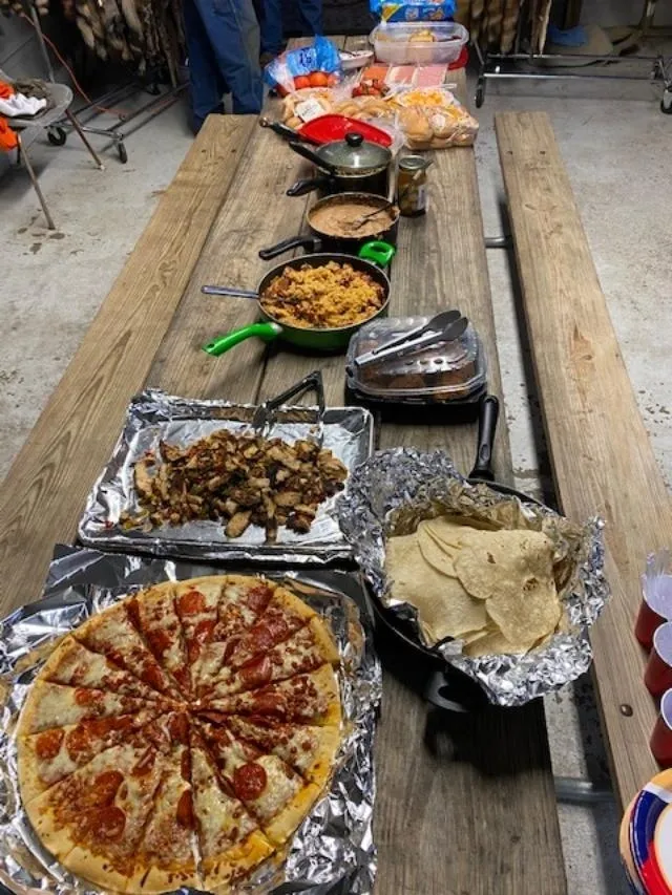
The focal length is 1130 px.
the grilled chopped meat depth estimate: 1.60 metres.
the grilled chopped meat at (x=236, y=484) distance from the pizza slice at (x=223, y=825): 0.47 metres.
the cheese pizza at (x=181, y=736) range from camera: 1.42 metres.
camera-to-pizza slice at (x=223, y=825) distance: 1.33 metres.
